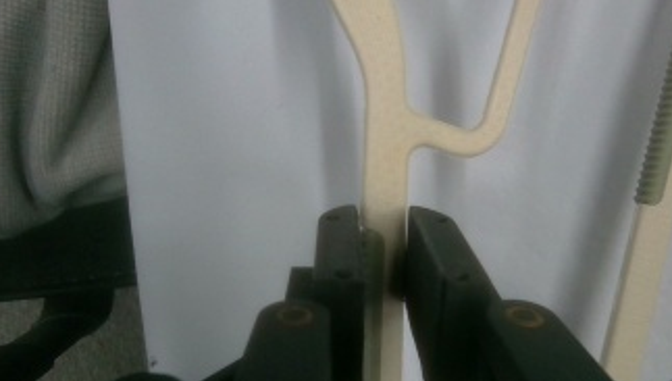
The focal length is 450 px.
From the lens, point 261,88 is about 0.152 metres away.
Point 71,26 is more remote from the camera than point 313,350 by 0.163 metres.
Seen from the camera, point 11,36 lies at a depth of 0.225 metres.
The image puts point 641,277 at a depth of 0.137 metres.
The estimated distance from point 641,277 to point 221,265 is 0.135 metres.
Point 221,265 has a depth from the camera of 0.155 metres.
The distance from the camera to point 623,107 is 0.143 metres.
